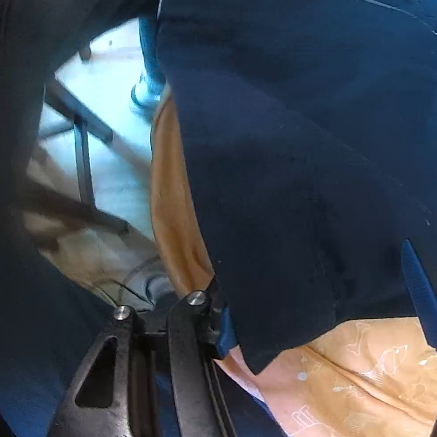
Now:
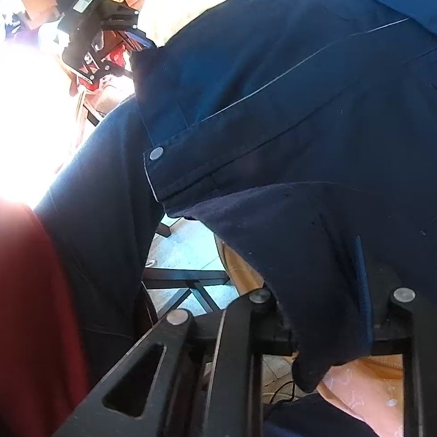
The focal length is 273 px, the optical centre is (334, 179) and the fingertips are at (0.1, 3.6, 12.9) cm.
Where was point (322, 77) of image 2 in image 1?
[385, 29]
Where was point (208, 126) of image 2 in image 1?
out of view
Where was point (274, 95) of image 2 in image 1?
[338, 4]
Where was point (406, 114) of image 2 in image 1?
[423, 114]
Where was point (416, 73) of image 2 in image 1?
out of view
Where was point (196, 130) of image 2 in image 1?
out of view
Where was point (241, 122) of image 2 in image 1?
out of view
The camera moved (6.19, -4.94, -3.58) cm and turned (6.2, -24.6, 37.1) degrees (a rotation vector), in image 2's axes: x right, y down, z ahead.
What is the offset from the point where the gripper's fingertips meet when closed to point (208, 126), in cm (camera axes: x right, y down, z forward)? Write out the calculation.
Match in image 1: out of view, so can't triangulate
Estimated depth ≈ 23.6 cm
Right of the camera ≈ -11.9 cm
Down from the camera ≈ -5.0 cm
From the fingertips = (right, down, depth) − fingertips = (-11.9, -5.0, 23.6) − (0.1, 3.6, 12.9) = (-12.0, -8.6, 10.7) cm
Between the fingers? no
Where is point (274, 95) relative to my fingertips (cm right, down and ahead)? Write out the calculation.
Match in image 1: (338, 4)
Lens distortion: too large to triangulate
Estimated depth ≈ 25.5 cm
Right of the camera ≈ -5.8 cm
Down from the camera ≈ -8.2 cm
From the fingertips = (right, down, depth) − fingertips = (-5.8, -8.2, 25.5) − (0.1, 3.6, 12.9) = (-5.9, -11.8, 12.6) cm
Between the fingers? no
